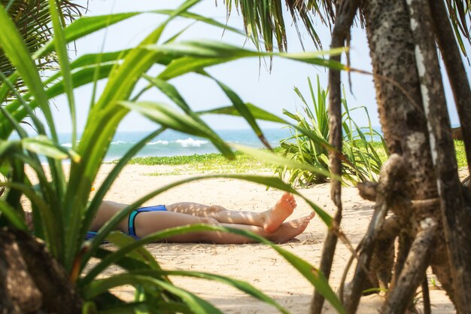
camera range to the woman lying on sand near (208, 215) (m) = 4.06
